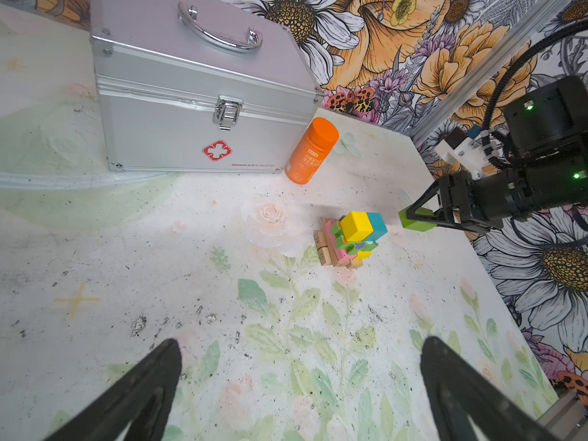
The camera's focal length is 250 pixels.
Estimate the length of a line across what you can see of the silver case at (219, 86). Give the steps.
Real span ≈ 24.5 cm
Edges: (96, 86), (318, 86)
Span in the image = 318 - 96 = 222 px
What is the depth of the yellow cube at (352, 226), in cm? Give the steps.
Real span ≈ 4.1 cm
Edges: (342, 230), (370, 222)
Span in the image = sqrt((370 - 342)^2 + (230 - 222)^2) = 29 px
Depth = focal length * real span / span in the image = 250 * 4.1 / 29 = 35.3 cm
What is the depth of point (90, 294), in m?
0.246
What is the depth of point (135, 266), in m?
0.276
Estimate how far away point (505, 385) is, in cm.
45.1
